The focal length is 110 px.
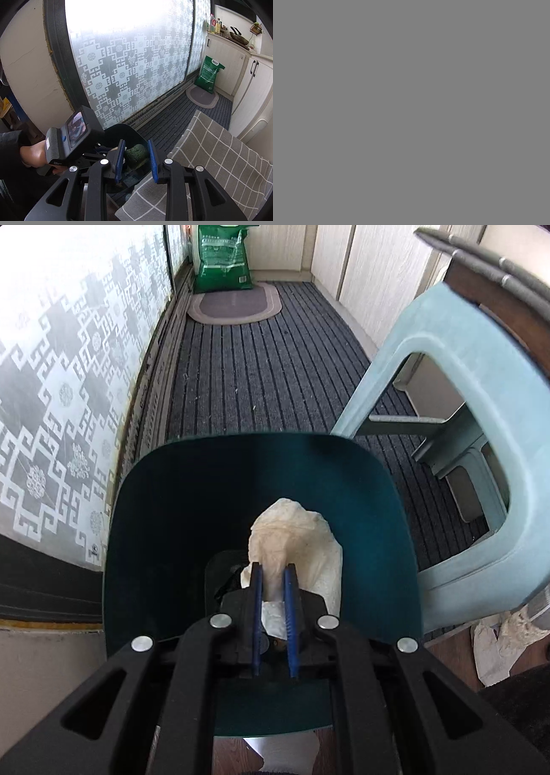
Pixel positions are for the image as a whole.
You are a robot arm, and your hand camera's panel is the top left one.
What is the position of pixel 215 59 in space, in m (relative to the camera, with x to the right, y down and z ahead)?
(0.940, -0.664, 0.843)

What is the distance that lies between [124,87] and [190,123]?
0.356 meters

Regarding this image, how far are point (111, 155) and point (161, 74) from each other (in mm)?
613

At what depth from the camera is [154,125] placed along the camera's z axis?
29.31 inches

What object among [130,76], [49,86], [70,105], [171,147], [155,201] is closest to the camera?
[155,201]

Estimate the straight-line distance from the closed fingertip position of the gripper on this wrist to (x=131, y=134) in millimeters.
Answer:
284

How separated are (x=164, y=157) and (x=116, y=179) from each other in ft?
0.147

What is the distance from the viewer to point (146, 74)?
0.512 meters

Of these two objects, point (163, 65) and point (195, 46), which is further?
point (195, 46)

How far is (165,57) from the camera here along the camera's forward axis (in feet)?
1.760

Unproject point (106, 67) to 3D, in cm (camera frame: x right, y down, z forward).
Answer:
(-10.6, -16.9, 34.0)

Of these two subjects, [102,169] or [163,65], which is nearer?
[102,169]

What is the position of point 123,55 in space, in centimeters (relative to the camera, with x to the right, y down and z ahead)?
(-4.8, -22.8, 35.5)

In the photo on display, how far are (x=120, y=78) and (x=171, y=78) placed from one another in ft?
1.571

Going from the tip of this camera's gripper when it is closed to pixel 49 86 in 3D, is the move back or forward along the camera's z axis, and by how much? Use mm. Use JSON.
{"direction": "forward", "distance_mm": 65}

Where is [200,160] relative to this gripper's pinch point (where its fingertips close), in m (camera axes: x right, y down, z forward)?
(0.102, 0.037, 0.004)

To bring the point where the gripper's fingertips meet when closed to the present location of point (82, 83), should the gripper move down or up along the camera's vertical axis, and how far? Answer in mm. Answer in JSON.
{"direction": "up", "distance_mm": 141}

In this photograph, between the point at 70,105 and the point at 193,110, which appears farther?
the point at 193,110

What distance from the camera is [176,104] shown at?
0.894 m

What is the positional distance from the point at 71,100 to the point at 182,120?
751 mm

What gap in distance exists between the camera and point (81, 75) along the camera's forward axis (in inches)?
11.43

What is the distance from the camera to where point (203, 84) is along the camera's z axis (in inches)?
40.91

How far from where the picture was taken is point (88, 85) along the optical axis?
33.1 cm

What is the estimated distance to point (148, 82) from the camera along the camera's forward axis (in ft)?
1.830

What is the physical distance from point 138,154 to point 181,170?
46 millimetres

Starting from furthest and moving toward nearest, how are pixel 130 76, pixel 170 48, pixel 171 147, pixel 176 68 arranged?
pixel 176 68, pixel 171 147, pixel 170 48, pixel 130 76

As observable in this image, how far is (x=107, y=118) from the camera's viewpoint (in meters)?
0.489
